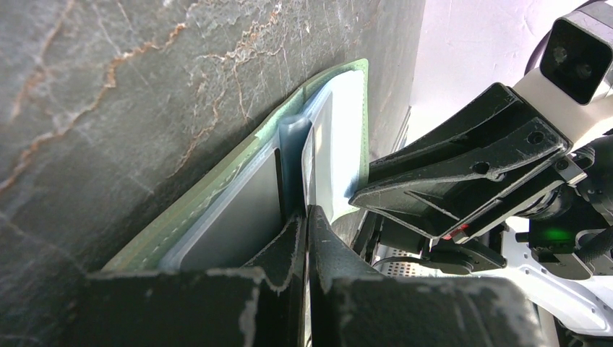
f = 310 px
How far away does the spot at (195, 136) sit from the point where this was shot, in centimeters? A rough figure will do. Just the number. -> 8
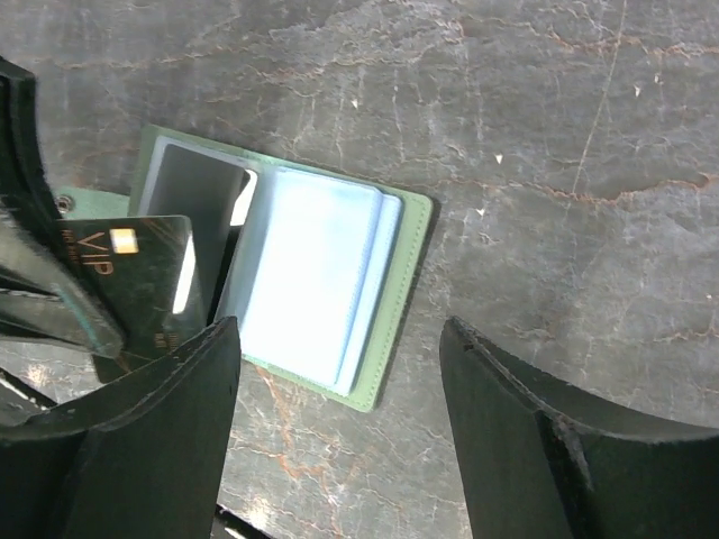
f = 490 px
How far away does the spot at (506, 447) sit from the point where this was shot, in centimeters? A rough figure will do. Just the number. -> 9
